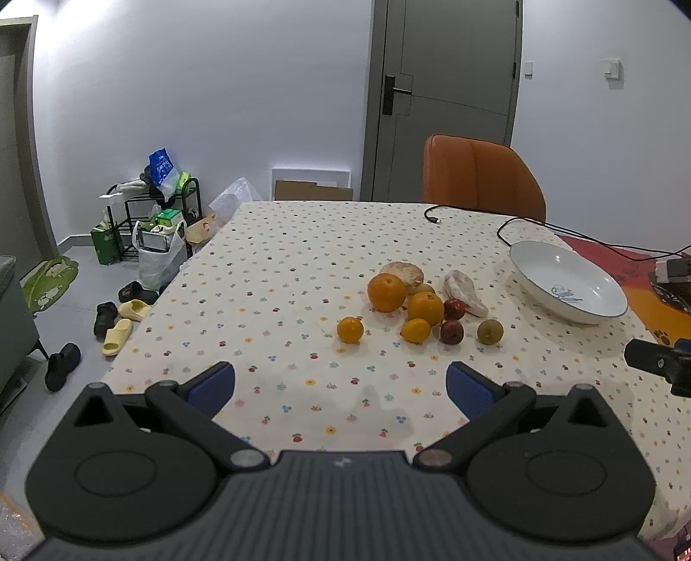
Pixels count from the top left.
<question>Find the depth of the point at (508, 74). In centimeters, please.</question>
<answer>Its depth is about 137 cm.</answer>
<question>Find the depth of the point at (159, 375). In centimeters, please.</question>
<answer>Its depth is about 24 cm.</answer>
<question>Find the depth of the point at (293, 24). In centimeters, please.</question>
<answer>Its depth is about 127 cm.</answer>
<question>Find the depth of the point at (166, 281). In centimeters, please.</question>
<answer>Its depth is about 160 cm.</answer>
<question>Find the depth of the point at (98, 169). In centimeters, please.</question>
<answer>Its depth is about 163 cm.</answer>
